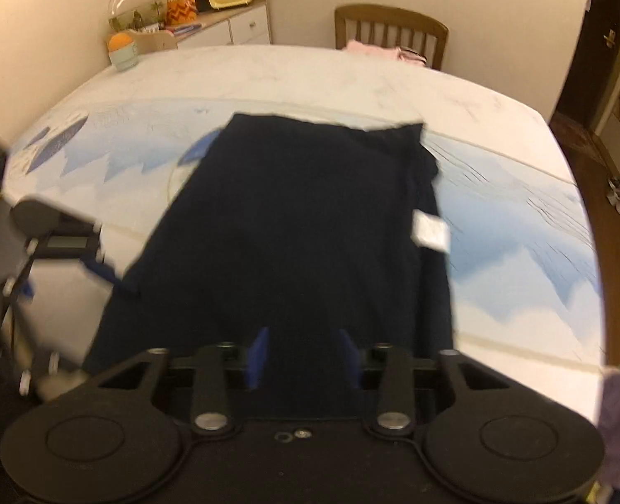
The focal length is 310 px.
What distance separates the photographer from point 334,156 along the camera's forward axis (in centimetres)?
36.3

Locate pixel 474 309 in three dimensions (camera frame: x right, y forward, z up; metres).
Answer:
(0.161, 0.273, -0.055)

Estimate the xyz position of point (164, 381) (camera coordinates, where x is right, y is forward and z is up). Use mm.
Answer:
(-41, 76, -36)

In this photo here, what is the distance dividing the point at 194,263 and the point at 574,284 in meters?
0.436

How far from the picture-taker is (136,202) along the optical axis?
0.367 meters

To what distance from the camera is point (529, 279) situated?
0.289m

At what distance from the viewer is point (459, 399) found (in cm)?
6.1

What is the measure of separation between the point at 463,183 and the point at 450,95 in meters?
0.264

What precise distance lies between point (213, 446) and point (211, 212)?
0.956ft

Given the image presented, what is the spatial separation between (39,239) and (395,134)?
0.405 m

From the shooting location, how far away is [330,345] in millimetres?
241

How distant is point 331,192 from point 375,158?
0.077 metres

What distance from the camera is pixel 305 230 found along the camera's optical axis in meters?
0.306

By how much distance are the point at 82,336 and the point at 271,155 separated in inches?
11.93

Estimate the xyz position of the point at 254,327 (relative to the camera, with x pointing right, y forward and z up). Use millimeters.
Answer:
(-45, 248, -61)

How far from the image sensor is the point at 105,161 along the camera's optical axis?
0.431 metres

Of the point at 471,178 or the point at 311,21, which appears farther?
the point at 311,21

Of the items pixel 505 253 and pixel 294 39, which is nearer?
pixel 505 253

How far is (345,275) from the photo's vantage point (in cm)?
27.7

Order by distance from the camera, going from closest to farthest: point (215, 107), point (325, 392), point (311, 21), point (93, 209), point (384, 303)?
point (325, 392), point (384, 303), point (93, 209), point (215, 107), point (311, 21)

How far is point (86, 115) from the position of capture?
562 millimetres

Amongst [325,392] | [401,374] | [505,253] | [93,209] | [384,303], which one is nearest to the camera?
[401,374]
